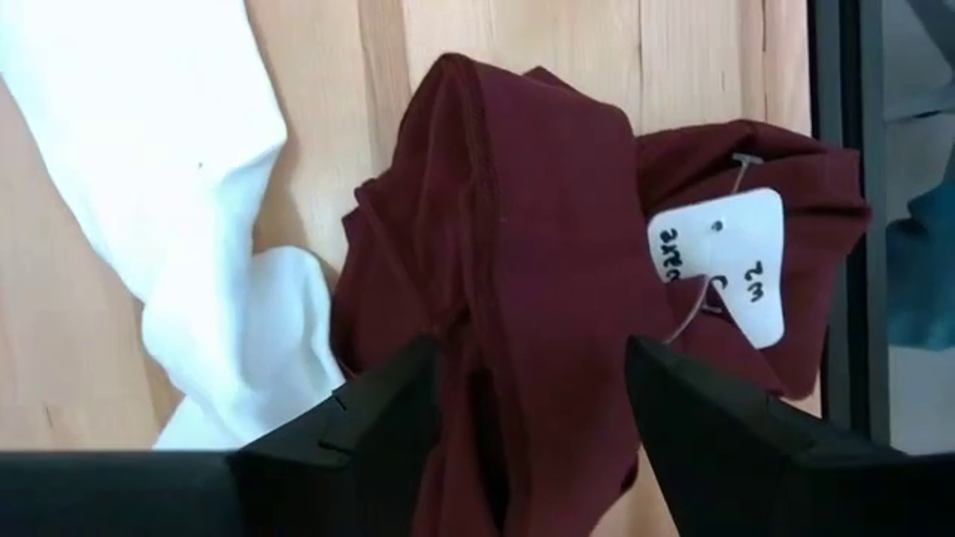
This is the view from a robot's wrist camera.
The maroon garment at <523, 254>: lateral and vertical shift needed to align the TCP?
[A] 0 cm left, then 2 cm up
[B] 0 cm left, then 2 cm down
[A]
